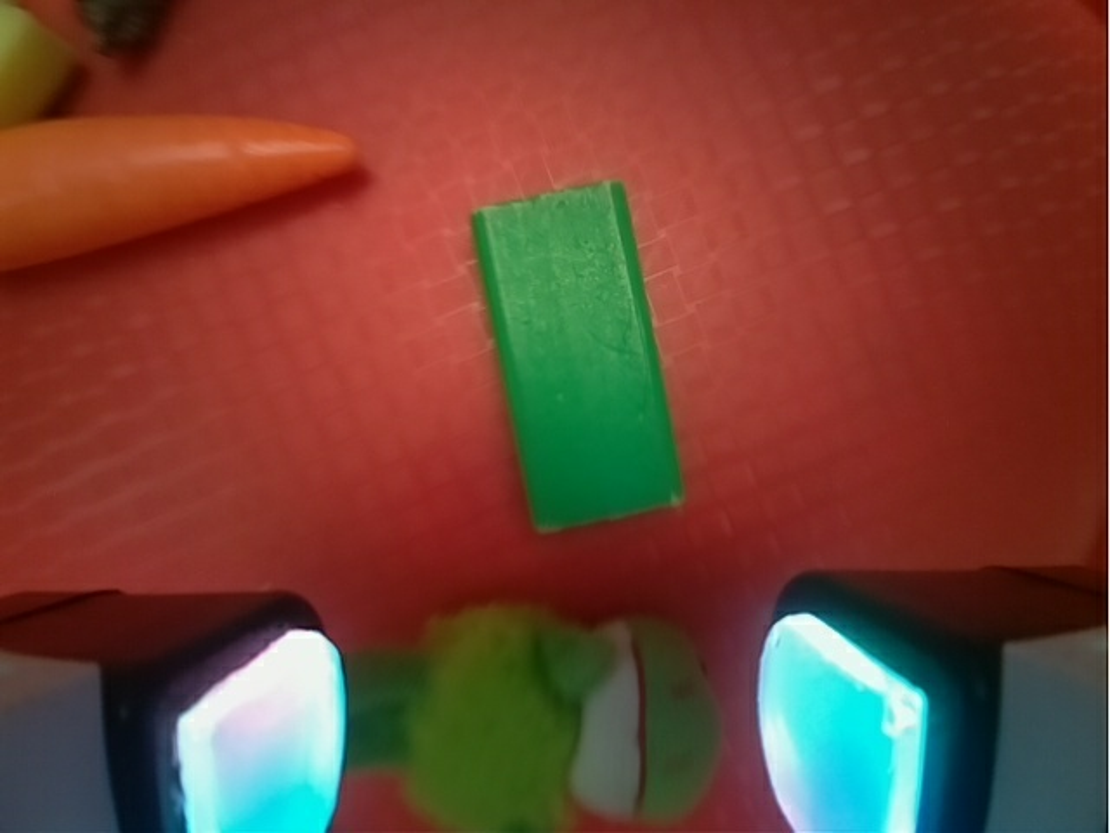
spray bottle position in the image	can't see any spray bottle
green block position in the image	<573, 354>
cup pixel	cup not found
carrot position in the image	<155, 176>
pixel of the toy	<555, 721>
